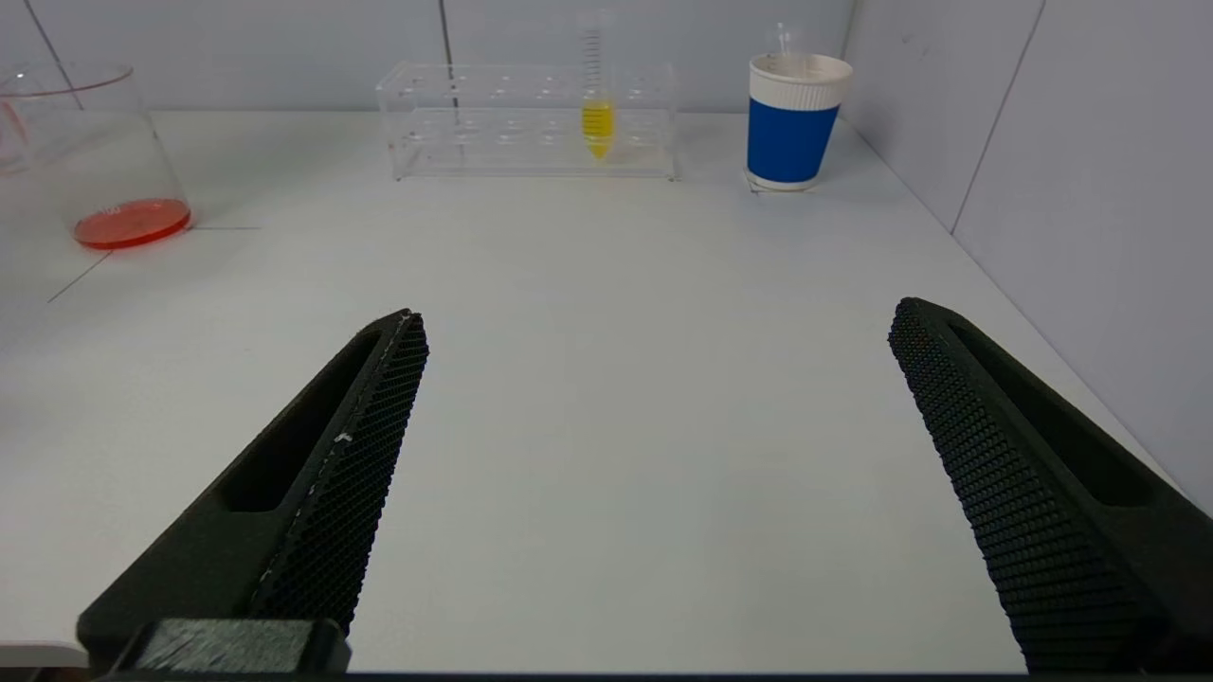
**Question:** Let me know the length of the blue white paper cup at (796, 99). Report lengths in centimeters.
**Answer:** ~11.0 cm

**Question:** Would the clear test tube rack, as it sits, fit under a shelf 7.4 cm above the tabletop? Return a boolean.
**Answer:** true

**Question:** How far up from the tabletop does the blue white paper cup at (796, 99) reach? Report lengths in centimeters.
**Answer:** ~8.9 cm

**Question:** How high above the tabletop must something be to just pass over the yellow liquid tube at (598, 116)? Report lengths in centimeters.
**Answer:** ~5.7 cm

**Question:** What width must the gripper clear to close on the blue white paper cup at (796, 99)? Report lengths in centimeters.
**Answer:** ~6.2 cm

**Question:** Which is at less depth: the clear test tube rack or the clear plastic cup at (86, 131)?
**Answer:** the clear plastic cup

